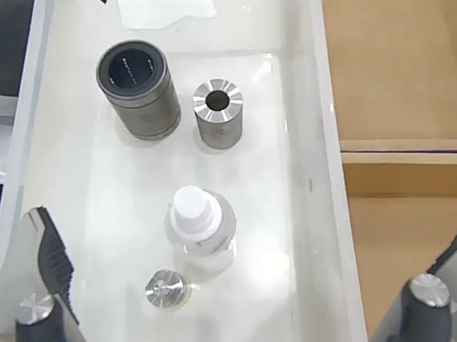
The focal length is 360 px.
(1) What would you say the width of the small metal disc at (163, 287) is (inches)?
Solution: About 1.1 in across.
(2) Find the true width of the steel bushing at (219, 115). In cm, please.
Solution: 3.5 cm or so.
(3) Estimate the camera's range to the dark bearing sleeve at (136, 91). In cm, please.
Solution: Roughly 24.9 cm from the viewpoint.
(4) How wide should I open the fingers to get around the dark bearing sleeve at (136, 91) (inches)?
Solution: roughly 1.9 in
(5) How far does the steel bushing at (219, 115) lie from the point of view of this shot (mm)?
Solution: I'd say 265 mm.
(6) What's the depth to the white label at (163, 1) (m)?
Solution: Roughly 0.280 m from the viewpoint.
